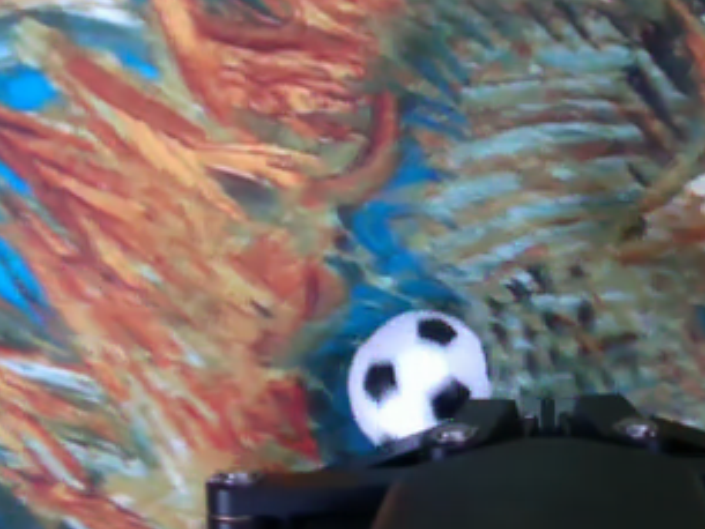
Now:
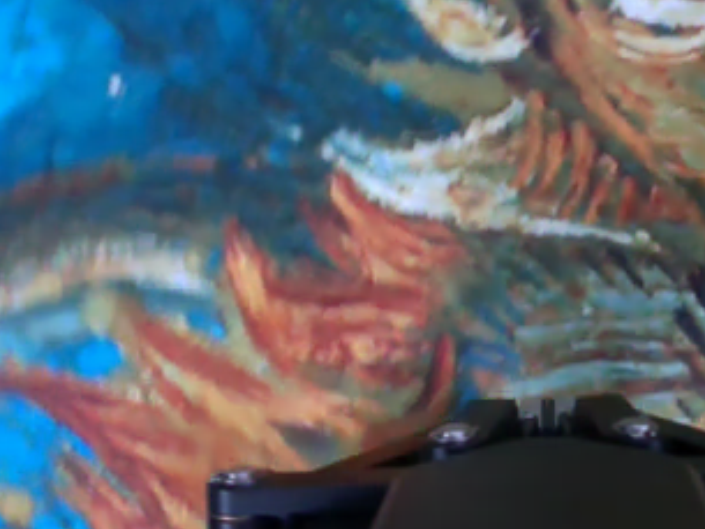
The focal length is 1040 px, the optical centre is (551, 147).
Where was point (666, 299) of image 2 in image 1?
[616, 54]
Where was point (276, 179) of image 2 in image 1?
out of view
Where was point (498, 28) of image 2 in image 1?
out of view
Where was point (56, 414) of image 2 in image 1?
out of view
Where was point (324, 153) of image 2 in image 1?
out of view
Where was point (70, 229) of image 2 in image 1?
out of view
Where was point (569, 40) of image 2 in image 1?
out of view
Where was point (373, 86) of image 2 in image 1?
out of view
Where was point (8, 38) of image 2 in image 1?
out of view
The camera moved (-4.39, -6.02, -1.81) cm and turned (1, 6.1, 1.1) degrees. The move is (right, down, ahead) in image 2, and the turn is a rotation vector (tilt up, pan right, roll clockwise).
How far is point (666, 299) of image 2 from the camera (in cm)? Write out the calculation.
In image 1: (616, 54)
Lens distortion: small
With the camera's turn undone = (616, 54) rotated by (-1, -6.1, -1.1) degrees = (504, 72)
Shift in y = 72 - 299 = -227 px
Pixels from centre = 72 - 147 = -75 px
Depth = (focal length * move down - pixels from centre * move ahead) / shift = (1040 * (-6.02) - (-75) * (-1.81)) / (-227) = (-6260.8 - 135.75) / (-227) = -6396.55 / (-227) = 28.2 cm
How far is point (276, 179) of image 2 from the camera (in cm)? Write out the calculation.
In image 1: out of view, so can't triangulate
Depth by eye ~ 27.0 cm
